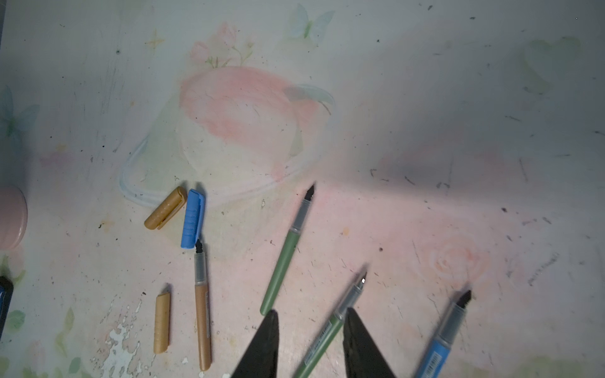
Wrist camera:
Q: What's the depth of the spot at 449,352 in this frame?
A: 6.6 in
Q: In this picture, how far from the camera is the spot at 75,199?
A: 11.2 in
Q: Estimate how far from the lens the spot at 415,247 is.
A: 7.0 in
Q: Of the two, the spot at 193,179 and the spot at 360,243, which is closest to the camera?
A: the spot at 360,243
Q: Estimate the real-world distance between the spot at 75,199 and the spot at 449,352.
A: 17.8 in
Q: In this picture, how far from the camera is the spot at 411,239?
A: 7.0 in
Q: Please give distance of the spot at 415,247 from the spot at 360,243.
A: 1.7 in
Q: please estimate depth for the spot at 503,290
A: 6.3 in
